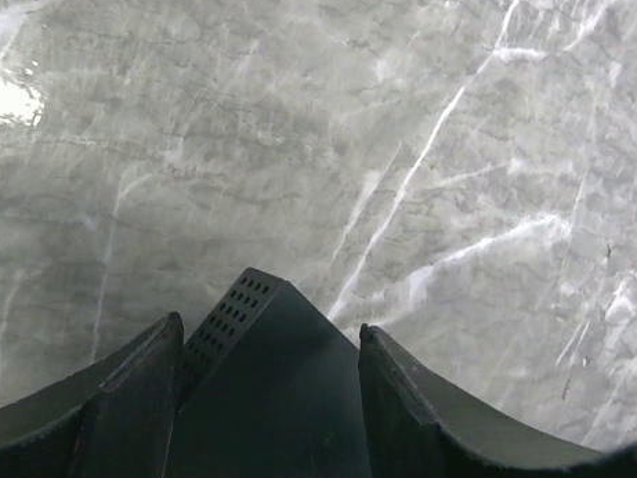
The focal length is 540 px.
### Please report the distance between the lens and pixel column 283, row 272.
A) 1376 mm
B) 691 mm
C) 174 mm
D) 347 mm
C

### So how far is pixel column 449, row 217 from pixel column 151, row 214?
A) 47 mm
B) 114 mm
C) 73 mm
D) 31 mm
B

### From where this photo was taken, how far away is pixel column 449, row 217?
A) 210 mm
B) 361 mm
A

